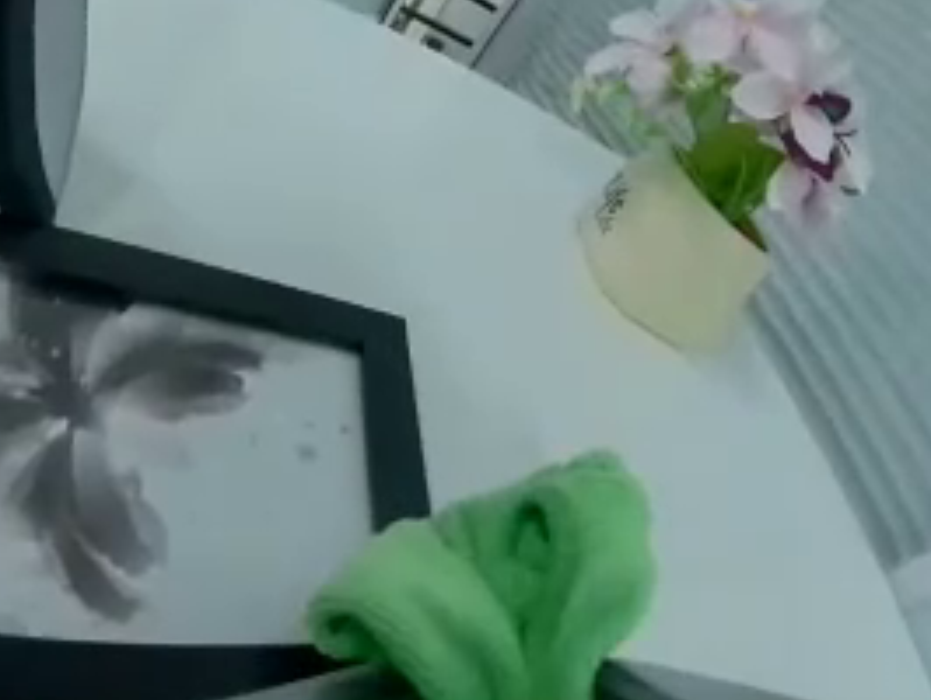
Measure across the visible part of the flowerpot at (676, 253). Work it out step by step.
Physical span ≈ 7.2 cm
Endpoints: (621, 305), (718, 215)
Apparent span = √((718 − 621)² + (305 − 215)²) = 132 px
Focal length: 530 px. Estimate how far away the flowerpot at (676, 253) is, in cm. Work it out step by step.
Distance = focal length × physical span ÷ apparent span = 530 × 7.2 ÷ 132 = 28.9 cm
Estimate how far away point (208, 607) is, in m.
0.089
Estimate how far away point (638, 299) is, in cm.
28.9
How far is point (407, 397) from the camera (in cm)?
14.5
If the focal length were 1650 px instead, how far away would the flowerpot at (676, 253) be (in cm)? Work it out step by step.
Distance = focal length × physical span ÷ apparent span = 1650 × 7.2 ÷ 132 = 90.0 cm
